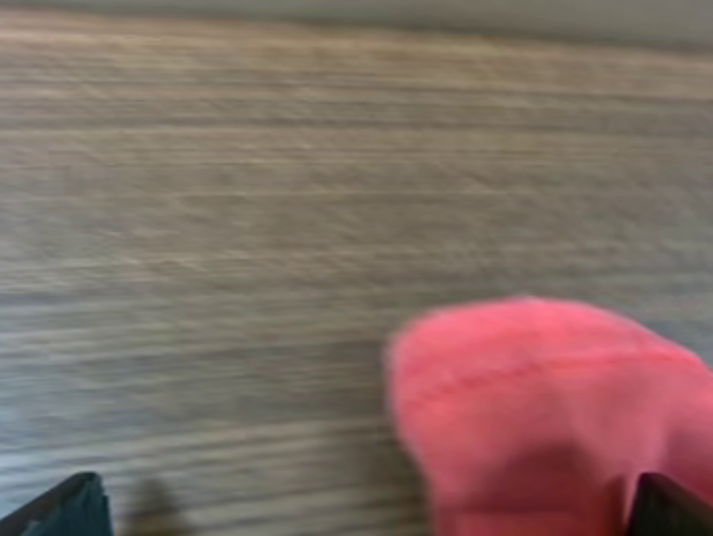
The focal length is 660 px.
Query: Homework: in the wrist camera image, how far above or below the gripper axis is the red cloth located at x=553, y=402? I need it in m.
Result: 0.004 m up
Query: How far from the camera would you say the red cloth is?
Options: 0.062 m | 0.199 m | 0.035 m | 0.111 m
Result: 0.111 m
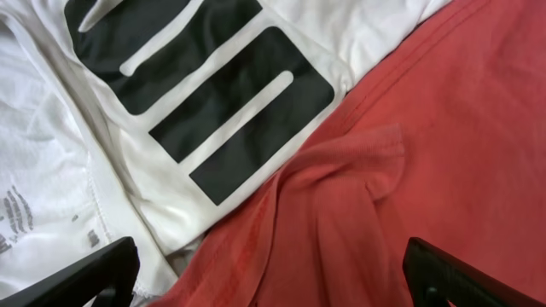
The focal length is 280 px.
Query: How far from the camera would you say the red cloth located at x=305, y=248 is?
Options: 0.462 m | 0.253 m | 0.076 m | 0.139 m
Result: 0.139 m
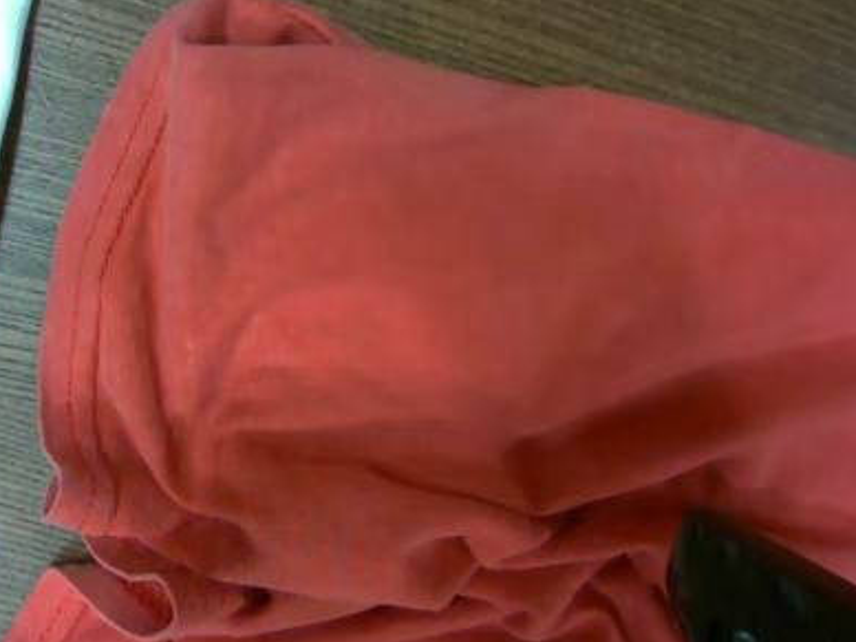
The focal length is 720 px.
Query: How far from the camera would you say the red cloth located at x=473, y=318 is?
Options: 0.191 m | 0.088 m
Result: 0.191 m
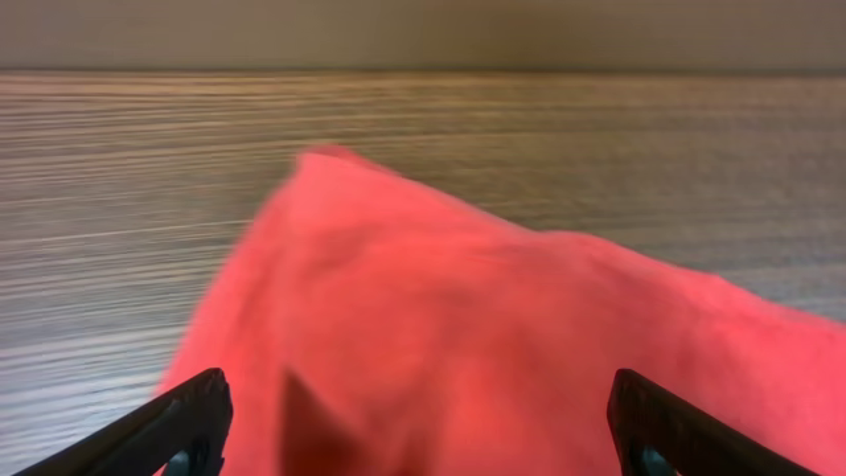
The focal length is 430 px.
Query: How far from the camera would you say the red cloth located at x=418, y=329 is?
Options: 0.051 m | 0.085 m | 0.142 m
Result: 0.142 m
